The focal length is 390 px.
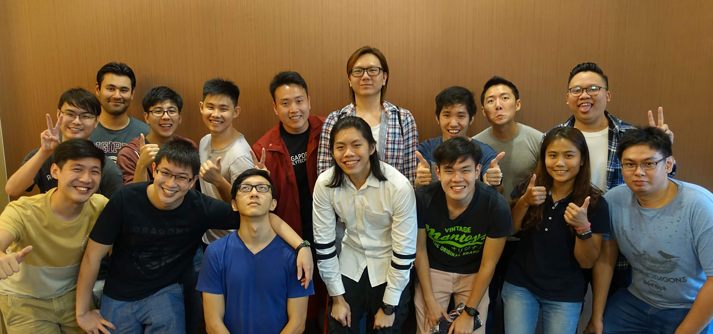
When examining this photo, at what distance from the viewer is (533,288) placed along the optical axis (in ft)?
6.55

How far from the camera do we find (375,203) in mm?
1930

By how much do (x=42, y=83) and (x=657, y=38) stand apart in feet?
14.5

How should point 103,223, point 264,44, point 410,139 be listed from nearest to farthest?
1. point 103,223
2. point 410,139
3. point 264,44

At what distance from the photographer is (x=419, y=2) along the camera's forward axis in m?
2.70

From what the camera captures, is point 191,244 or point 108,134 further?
point 108,134

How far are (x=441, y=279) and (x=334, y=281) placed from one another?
56 cm

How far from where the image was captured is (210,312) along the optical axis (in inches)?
71.1

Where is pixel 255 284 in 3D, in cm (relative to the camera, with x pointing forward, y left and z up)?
(183, 48, -56)

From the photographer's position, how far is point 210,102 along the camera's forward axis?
2.43 m

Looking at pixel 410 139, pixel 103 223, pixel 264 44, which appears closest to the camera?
pixel 103 223

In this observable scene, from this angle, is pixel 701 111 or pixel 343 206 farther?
pixel 701 111

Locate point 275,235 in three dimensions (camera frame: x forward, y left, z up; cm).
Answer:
(191, 40, -34)

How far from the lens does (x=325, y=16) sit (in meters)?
2.76

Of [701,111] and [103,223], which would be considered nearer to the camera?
[103,223]

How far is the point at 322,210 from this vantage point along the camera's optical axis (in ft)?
6.51

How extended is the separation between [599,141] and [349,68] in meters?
1.54

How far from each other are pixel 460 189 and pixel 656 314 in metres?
1.17

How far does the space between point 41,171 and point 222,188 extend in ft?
3.44

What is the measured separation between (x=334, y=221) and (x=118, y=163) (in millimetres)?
1413

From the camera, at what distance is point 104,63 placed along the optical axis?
9.53 feet

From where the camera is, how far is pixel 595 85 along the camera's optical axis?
2.23 metres

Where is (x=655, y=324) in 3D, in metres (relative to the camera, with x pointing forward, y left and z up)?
(1.93, -1.49, -0.78)
